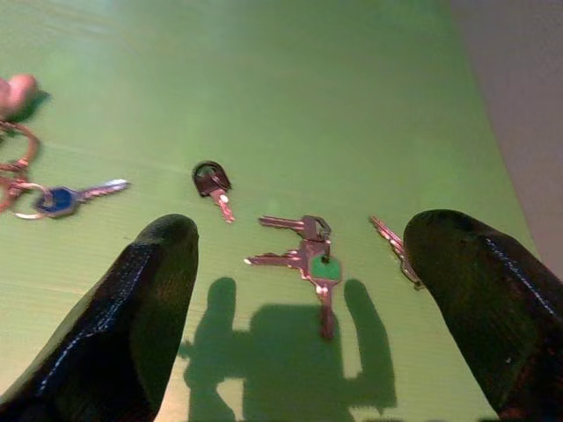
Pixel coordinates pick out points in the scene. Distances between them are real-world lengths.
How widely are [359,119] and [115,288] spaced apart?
0.263 metres

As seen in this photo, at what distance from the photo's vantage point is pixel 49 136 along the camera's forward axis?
0.692 ft

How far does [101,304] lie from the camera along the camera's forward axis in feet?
0.204

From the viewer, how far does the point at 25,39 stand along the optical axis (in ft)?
0.798

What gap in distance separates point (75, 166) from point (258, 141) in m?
0.116

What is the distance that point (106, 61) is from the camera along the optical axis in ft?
0.831

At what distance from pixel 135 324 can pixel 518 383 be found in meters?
0.071

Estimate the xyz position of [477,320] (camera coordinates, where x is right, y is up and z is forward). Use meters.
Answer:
(0.042, -0.024, 0.077)

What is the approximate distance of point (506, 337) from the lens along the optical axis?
0.069 m

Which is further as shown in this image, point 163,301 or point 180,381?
point 180,381

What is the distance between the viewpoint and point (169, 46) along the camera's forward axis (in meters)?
0.278

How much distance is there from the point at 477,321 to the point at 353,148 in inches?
8.32

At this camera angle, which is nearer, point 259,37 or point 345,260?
point 345,260

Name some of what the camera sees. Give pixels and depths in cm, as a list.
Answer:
- single dark-headed key (211, 184): 22.2 cm

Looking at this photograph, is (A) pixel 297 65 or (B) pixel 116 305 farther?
(A) pixel 297 65

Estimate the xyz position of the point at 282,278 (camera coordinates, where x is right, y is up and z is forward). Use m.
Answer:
(0.000, -0.040, 0.207)

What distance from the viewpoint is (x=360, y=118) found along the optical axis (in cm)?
29.5

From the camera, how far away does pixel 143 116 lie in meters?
0.237
